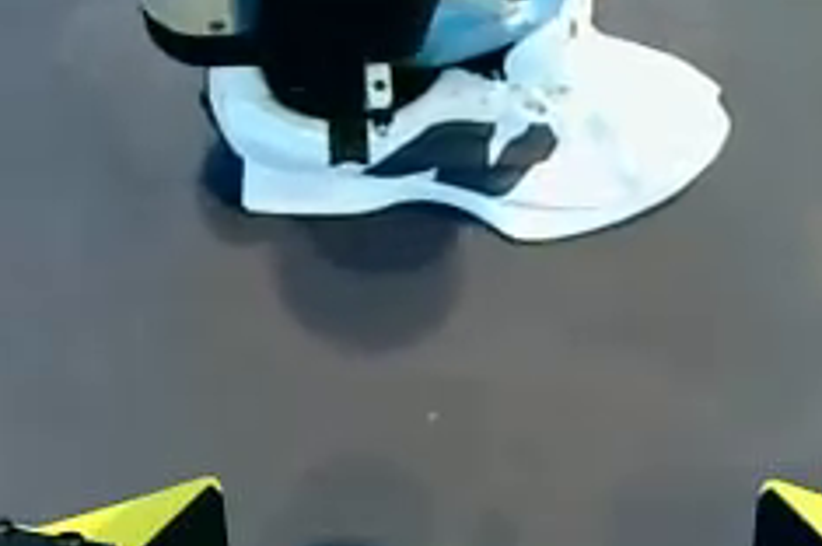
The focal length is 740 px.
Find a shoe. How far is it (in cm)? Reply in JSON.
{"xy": [557, 145], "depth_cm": 37.8}
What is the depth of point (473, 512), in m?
0.364
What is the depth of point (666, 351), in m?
0.411
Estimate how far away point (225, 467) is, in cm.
35.1
